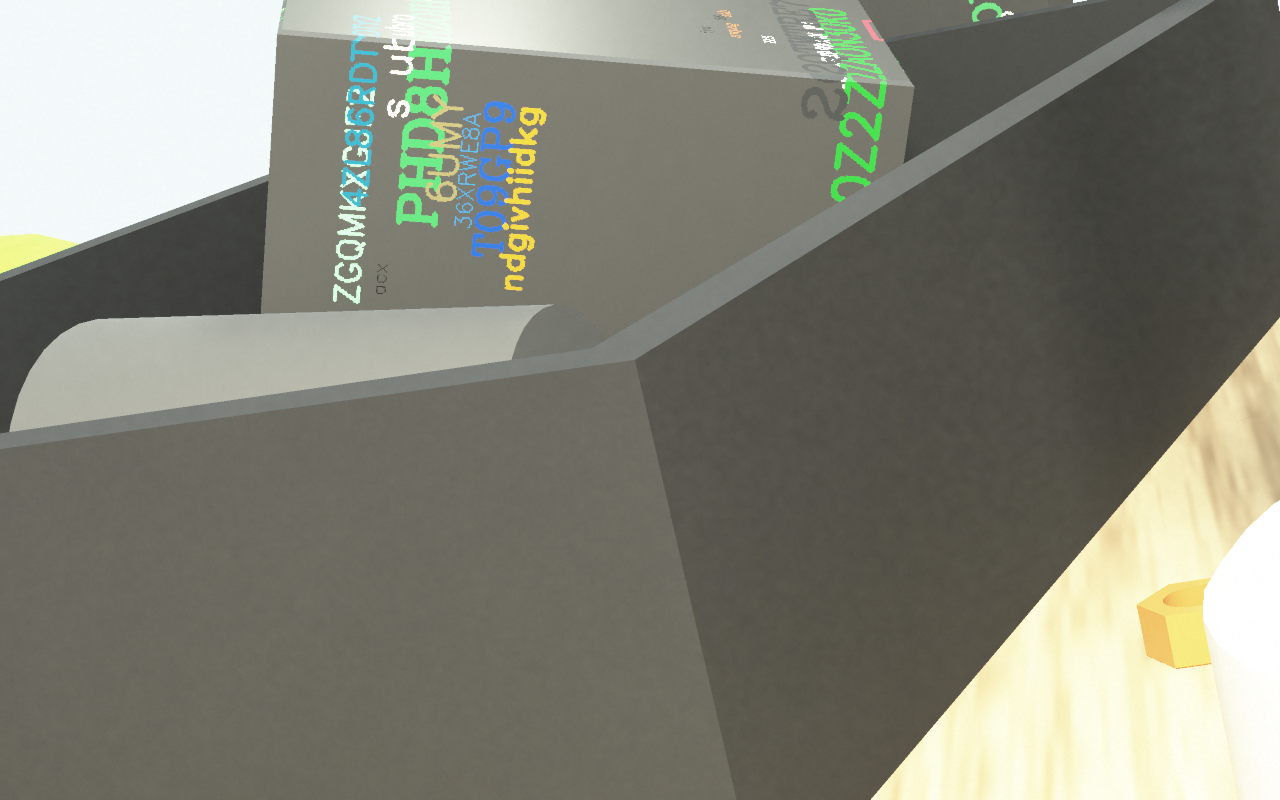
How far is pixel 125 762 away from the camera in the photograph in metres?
0.39

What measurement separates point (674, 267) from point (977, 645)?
0.436ft

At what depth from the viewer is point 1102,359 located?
20.08 inches

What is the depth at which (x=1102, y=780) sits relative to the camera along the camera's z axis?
14.77 inches

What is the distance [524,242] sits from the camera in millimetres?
536

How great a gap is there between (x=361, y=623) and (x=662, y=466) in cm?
5.1

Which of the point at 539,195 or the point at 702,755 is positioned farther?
the point at 539,195

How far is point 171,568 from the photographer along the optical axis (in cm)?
37.6

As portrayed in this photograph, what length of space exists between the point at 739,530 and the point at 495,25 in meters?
0.20

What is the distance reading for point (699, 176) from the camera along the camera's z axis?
1.751ft

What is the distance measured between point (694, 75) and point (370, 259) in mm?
72

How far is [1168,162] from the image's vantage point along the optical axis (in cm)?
56.7

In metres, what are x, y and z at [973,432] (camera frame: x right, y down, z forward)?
(0.054, 0.005, 0.443)

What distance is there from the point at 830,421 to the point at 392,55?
16.3cm

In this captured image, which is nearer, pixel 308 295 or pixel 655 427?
pixel 655 427

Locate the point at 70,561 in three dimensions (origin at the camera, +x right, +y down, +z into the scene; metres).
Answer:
(-0.079, 0.022, 0.383)

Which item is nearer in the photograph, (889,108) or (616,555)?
(616,555)

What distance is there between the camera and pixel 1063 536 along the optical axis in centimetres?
47.8

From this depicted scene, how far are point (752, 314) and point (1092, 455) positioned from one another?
0.14m

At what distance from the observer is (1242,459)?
1.711ft

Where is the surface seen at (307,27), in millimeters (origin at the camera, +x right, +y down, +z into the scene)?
(-63, -70, 521)
